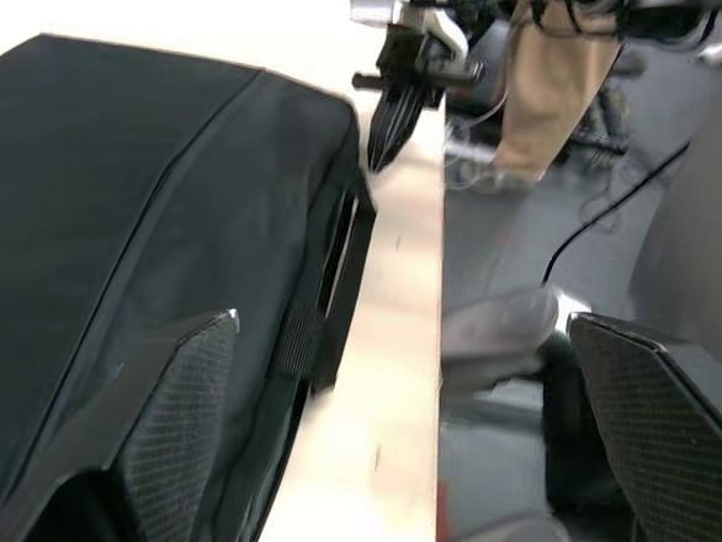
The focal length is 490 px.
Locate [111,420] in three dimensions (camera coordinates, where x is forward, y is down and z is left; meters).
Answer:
(0.061, 0.019, 0.032)

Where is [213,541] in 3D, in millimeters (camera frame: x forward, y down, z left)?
(179, 102, 56)

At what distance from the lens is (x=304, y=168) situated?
298 millimetres

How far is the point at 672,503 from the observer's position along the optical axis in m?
0.070

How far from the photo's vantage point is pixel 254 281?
0.239 meters

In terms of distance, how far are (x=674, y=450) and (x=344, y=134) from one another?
0.285m

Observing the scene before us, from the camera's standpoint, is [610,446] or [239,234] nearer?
[610,446]

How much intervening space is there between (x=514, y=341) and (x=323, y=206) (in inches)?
11.64

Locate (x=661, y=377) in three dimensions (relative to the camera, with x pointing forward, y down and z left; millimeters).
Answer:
(72, 16, -45)

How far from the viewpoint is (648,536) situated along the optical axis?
7.5 centimetres

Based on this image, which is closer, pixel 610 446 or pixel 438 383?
pixel 610 446

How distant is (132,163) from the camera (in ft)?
0.956

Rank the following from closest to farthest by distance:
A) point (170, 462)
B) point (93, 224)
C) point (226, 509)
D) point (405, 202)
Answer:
point (170, 462), point (226, 509), point (93, 224), point (405, 202)

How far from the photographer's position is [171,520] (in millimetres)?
67

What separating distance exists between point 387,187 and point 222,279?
0.161m

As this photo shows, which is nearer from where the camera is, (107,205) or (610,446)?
(610,446)

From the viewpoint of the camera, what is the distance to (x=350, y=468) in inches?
8.93

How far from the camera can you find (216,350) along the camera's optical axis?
9.0cm

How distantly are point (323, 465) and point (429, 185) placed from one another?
217 mm

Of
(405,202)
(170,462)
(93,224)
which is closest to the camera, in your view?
(170,462)

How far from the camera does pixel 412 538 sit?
0.689 ft

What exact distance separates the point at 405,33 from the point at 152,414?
322 mm

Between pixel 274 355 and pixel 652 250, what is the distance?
0.316 meters
